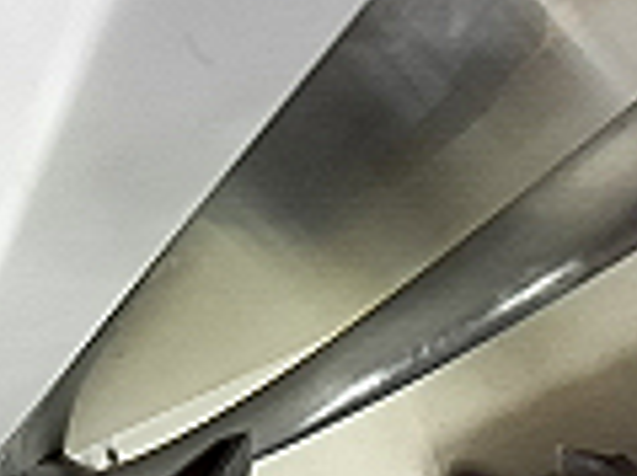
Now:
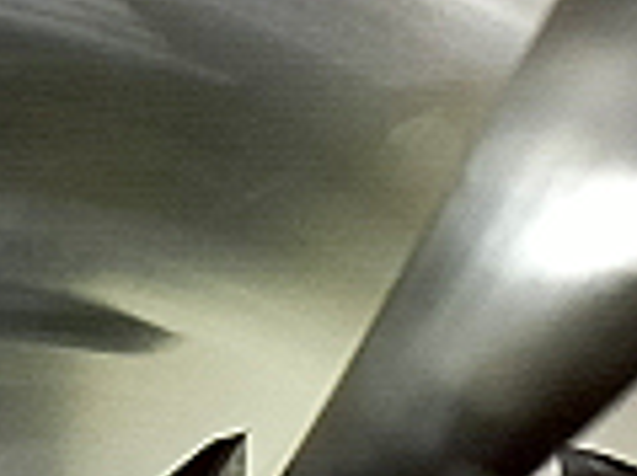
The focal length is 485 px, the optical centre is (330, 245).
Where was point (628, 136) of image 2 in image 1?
out of view
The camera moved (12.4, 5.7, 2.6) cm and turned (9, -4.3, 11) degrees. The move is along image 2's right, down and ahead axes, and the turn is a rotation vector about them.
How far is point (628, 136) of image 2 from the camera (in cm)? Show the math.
Same point in image 1: out of view, so can't triangulate
Depth by eye ≈ 7.7 cm
